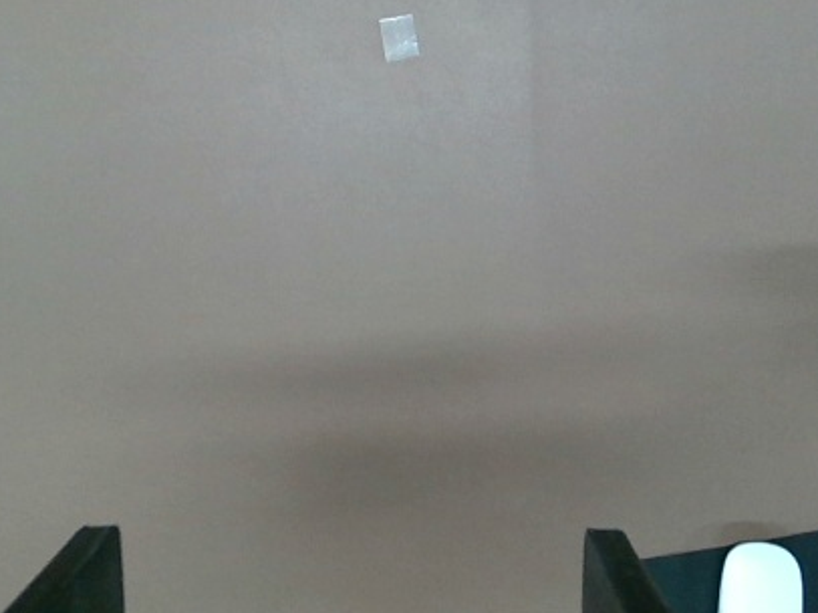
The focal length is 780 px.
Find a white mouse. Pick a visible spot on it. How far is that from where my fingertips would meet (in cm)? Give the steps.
Where the fingertips would meet: pixel (354, 546), depth ≈ 16.4 cm
White mouse: pixel (760, 601), depth ≈ 56.0 cm
Forward = object depth − fingertip depth = 56.0 − 16.4 = 39.6 cm
Right of the fingertips ≈ 26.9 cm
Down from the fingertips ≈ 19.1 cm
Straight-line distance = √(forward² + right² + down²) = √(39.6² + 26.9² + 19.1²) = 51.5 cm
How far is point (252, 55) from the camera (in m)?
0.557
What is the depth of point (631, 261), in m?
0.561
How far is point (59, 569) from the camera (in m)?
0.130
